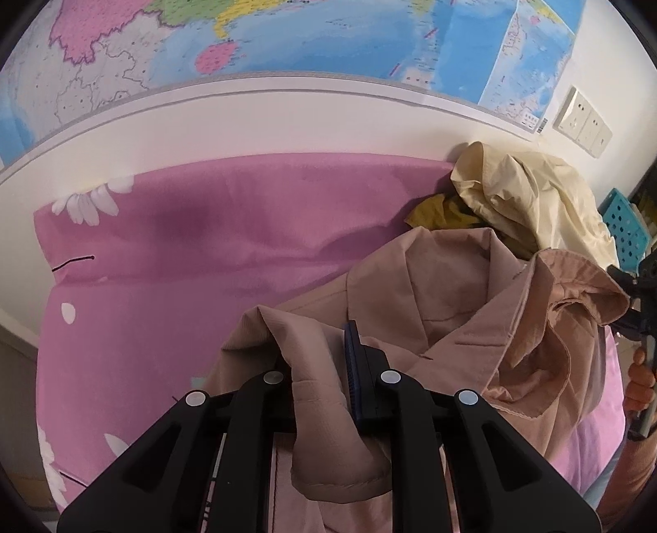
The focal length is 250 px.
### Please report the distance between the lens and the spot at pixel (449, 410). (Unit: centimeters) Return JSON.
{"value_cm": 6.6}

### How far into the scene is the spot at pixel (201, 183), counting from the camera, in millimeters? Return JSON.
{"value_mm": 233}

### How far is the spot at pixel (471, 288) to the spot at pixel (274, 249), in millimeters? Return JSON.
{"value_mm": 220}

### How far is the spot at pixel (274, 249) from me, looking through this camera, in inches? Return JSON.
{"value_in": 11.6}

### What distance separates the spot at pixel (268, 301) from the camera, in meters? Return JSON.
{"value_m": 0.230}

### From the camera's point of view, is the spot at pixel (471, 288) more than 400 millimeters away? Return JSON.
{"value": false}

